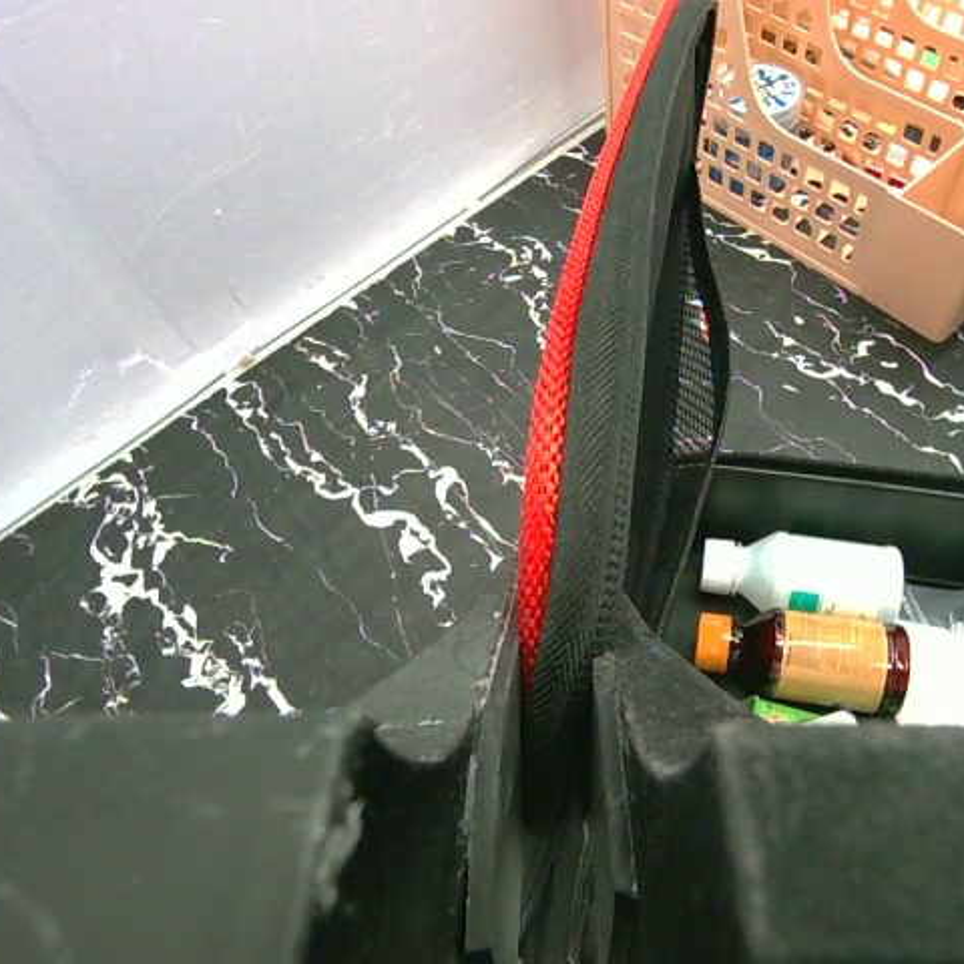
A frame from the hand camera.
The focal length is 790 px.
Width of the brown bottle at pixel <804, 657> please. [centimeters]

4.1 cm

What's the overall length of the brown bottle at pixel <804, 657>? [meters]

0.098 m

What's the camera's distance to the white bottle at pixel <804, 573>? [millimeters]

402 mm

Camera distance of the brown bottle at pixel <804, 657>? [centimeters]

37.1 cm

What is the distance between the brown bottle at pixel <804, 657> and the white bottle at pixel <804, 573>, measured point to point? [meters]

0.048 m

